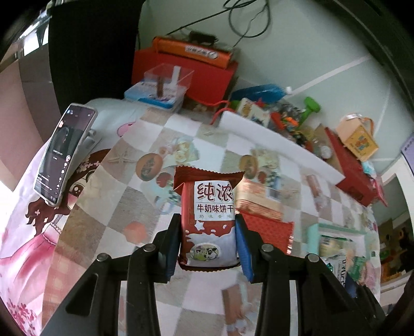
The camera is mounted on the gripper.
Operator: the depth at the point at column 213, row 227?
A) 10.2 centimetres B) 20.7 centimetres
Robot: A
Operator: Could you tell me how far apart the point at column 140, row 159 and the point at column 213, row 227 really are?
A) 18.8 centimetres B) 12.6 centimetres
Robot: A
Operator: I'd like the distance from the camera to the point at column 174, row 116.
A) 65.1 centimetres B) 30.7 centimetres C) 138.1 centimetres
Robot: B
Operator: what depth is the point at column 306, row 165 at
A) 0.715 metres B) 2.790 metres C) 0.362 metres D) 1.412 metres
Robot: C
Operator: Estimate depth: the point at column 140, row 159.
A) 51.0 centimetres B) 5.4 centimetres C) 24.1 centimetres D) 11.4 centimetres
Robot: C
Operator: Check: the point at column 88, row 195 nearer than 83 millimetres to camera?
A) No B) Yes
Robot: A
